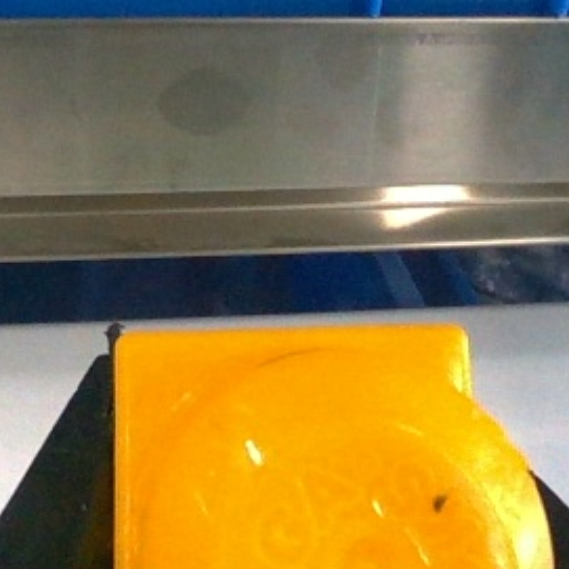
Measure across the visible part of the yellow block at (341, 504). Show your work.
Real size ≈ 3.3 cm
Edges: (113, 506), (539, 503)
Size in pixels = √((539 - 113)² + (506 - 503)²) = 426 px
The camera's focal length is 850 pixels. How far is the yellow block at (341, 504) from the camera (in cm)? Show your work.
Depth = focal length · real size / size in pixels = 850 · 3.3 / 426 = 6.6 cm
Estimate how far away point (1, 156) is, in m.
0.301
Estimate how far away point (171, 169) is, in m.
0.311
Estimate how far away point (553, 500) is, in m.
0.073
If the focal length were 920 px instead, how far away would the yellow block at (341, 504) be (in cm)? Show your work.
Depth = focal length · real size / size in pixels = 920 · 3.3 / 426 = 7.1 cm
